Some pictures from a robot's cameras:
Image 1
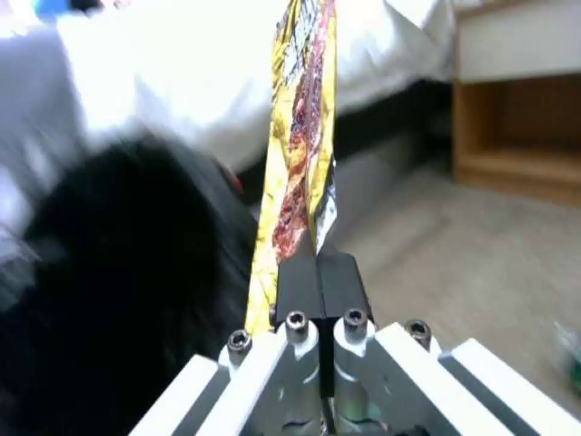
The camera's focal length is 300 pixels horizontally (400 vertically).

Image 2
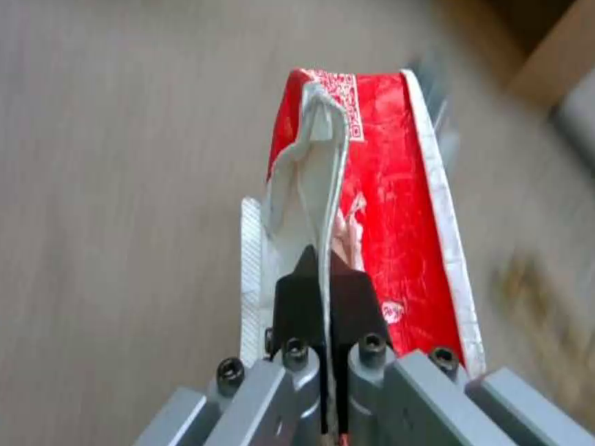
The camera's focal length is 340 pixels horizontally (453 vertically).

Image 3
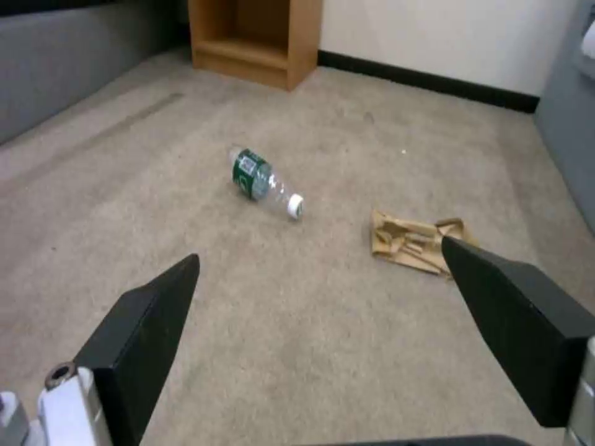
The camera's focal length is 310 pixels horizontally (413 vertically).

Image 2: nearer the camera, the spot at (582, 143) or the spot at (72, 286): spot at (72, 286)
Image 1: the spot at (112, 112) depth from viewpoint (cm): 50
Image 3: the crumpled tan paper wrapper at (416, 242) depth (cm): 51
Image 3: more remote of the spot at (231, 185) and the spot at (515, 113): spot at (515, 113)
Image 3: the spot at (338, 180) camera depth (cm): 69
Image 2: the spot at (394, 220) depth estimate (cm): 15
